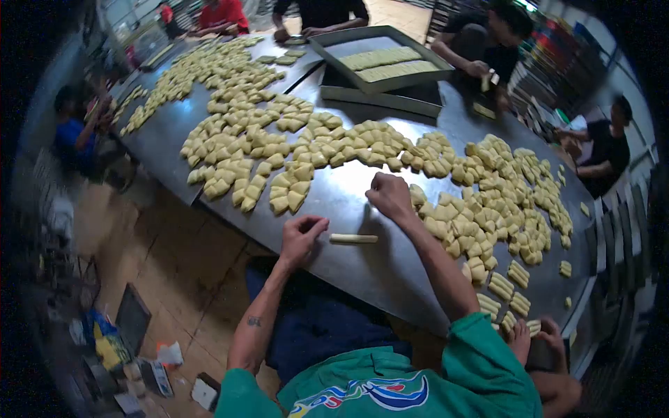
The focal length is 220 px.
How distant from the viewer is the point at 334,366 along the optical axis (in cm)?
39.2

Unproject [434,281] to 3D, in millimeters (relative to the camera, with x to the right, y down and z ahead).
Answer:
(173, 117, 347)

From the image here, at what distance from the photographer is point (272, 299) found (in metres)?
0.37

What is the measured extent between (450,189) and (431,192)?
2.71 inches

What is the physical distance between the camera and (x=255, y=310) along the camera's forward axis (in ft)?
1.14

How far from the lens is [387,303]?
0.44 meters

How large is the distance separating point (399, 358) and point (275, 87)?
90.5 cm

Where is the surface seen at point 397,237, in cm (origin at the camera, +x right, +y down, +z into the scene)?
(13.4, 4.7, 47.4)

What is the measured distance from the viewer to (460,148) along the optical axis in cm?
61.9

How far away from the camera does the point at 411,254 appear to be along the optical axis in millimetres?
459

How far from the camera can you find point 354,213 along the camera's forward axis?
500 mm

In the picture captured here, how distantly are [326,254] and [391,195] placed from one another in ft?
0.66

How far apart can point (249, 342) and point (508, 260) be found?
0.67m

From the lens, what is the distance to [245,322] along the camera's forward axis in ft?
1.11

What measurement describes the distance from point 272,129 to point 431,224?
52.2 cm

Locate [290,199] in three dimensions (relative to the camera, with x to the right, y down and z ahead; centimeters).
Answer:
(-11.1, -4.1, 49.7)

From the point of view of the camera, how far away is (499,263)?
45.5 centimetres
